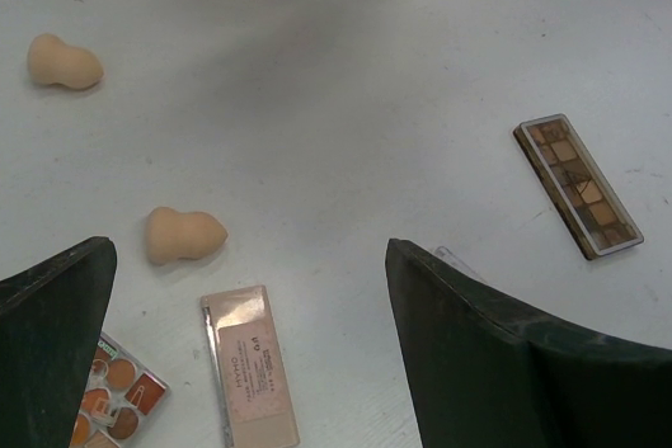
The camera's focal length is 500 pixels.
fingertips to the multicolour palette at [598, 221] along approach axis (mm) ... 165
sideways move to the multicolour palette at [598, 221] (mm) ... right by 283
